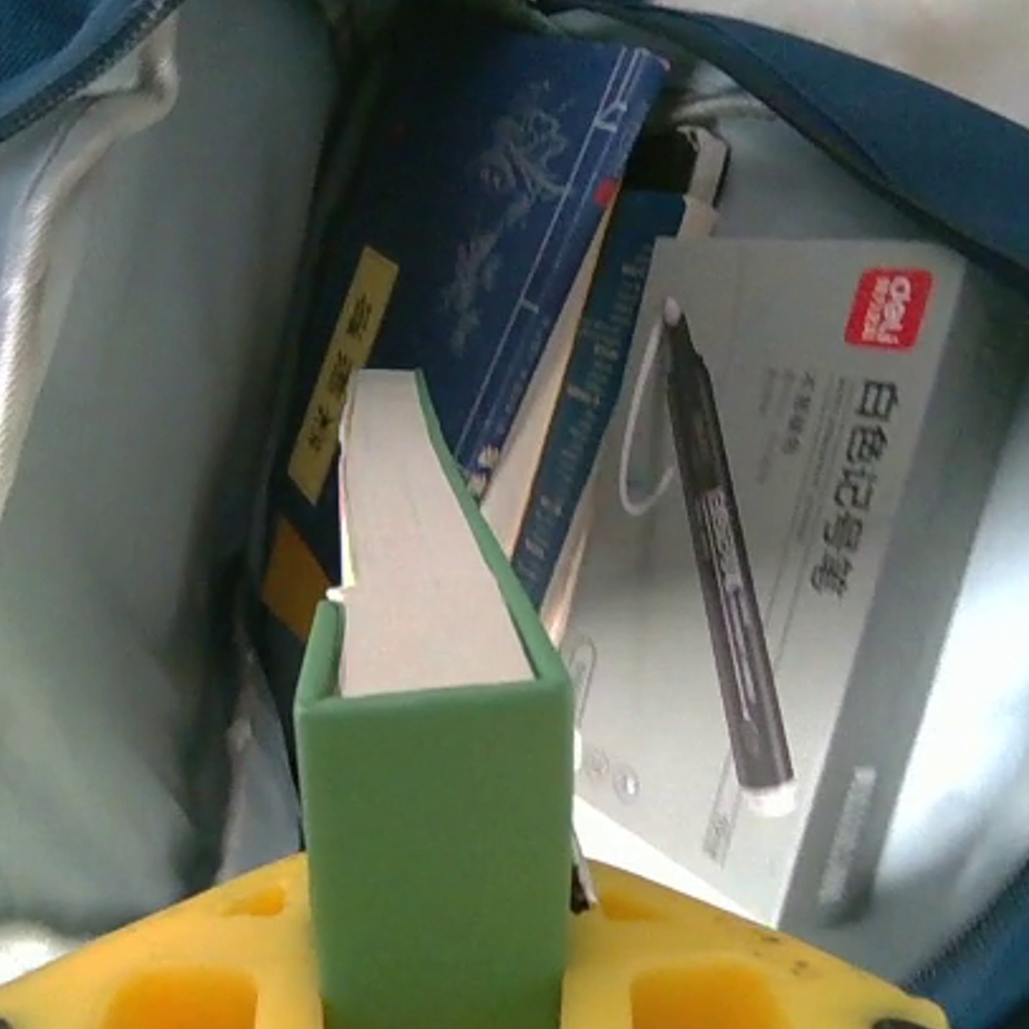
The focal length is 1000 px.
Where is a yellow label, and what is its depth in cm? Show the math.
Pixel: (365, 309)
Edge pixels: (300, 489), (382, 255)
Apparent size = √((382 - 300)² + (489 - 255)²) = 248 px
Real size ≈ 9.0 cm
Depth = focal length × real size / apparent size = 1000 × 9.0 / 248 = 36.3 cm
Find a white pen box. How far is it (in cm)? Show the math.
Pixel: (863, 360)
Edge pixels: (688, 867), (858, 242)
Apparent size = √((858 - 688)² + (867 - 242)²) = 648 px
Real size ≈ 14.2 cm
Depth = focal length × real size / apparent size = 1000 × 14.2 / 648 = 21.9 cm
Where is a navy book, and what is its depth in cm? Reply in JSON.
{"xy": [504, 132], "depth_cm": 29.6}
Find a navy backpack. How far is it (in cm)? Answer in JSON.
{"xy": [49, 145], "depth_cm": 14.5}
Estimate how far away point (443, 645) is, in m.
0.074
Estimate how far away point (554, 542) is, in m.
0.281
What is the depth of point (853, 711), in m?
0.206
